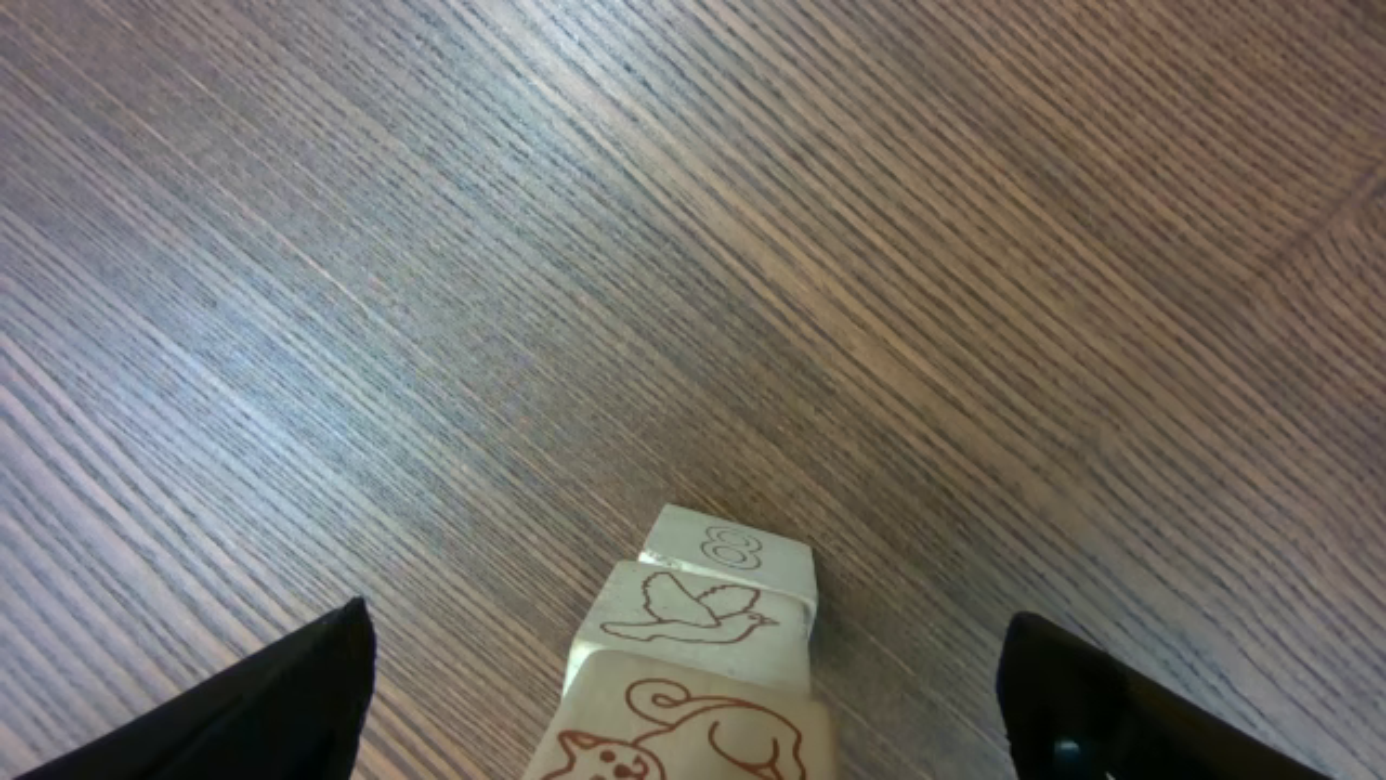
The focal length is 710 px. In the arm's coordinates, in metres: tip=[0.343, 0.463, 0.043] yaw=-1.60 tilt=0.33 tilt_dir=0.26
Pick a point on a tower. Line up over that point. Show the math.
Tower: at (698, 646)
Where the gripper would land: (685, 646)
Error right in the image ≈ 0.002 m
Error up in the image ≈ 0.003 m
Image right, in the arm's axes = (cos(yaw), sin(yaw)) = (cos(-1.60), sin(-1.60)) = (-0.029, -1.000)
Image up, in the arm's axes = (-sin(yaw), cos(yaw)) = (1.000, -0.029)
Move = error right · image right + error up · image up = 0.002 · (-0.029, -1.000) + 0.003 · (1.000, -0.029) = (0.003, -0.002) m
Goal = tip + move = (0.343, 0.463) + (0.003, -0.002) = (0.346, 0.461) m
Distance to move = √(0.003² + (-0.002)²) = 0.004 m
Lined up before the move (within 0.02 m)? 0.004 < 0.02, so yes
